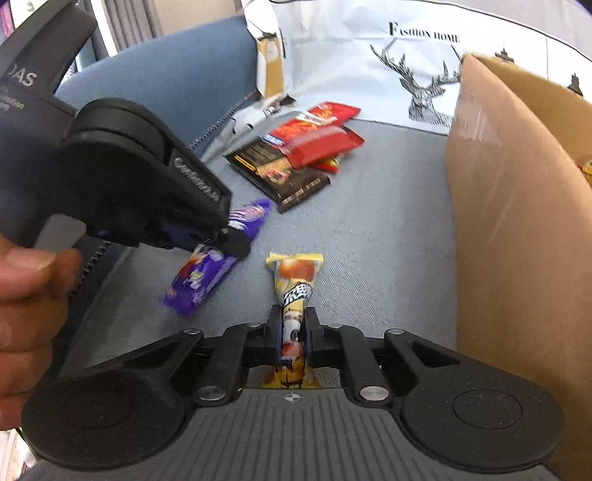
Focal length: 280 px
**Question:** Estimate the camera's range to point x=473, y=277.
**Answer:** 14.6 cm

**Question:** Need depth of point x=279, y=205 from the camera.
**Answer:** 23.8 cm

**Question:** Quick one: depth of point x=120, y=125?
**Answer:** 7.7 cm

